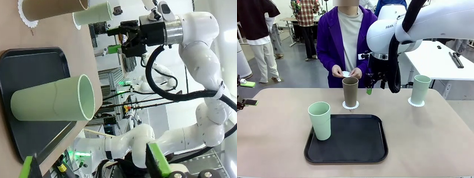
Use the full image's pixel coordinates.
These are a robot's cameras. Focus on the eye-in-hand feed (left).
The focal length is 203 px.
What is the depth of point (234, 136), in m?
3.11
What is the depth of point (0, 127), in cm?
35.0
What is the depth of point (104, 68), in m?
2.85
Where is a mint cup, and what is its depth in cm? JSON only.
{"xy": [51, 100], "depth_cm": 35.0}
